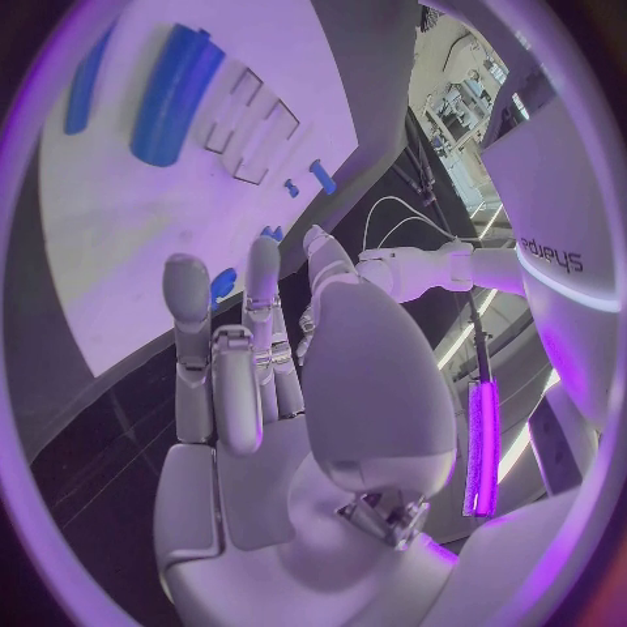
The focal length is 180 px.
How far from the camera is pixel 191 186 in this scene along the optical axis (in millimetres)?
121

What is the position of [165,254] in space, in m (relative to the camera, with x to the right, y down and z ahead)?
(-0.155, -0.051, 0.151)

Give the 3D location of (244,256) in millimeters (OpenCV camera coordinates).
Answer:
(-116, -83, 309)

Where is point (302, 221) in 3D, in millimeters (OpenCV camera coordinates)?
(-12, -175, 400)

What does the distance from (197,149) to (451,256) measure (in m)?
0.528

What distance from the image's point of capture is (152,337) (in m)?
0.233

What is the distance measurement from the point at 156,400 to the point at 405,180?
1.302 metres

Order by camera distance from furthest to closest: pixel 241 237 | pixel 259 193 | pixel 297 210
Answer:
1. pixel 297 210
2. pixel 241 237
3. pixel 259 193

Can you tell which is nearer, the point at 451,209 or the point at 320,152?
the point at 320,152

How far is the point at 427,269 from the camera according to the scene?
13.88 inches

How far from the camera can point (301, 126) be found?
5.98 inches

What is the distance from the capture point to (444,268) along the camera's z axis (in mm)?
362

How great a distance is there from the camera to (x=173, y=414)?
2.005 feet

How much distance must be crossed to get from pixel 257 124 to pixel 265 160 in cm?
3.4

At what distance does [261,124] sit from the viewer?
0.363ft

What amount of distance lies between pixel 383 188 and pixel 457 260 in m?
0.413

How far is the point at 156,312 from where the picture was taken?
0.671ft

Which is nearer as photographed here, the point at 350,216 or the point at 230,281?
the point at 230,281

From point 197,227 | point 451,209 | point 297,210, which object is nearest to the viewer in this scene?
point 197,227

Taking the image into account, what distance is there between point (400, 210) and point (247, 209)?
2.299 feet

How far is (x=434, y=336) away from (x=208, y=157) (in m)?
1.243

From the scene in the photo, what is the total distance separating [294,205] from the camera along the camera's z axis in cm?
29.9
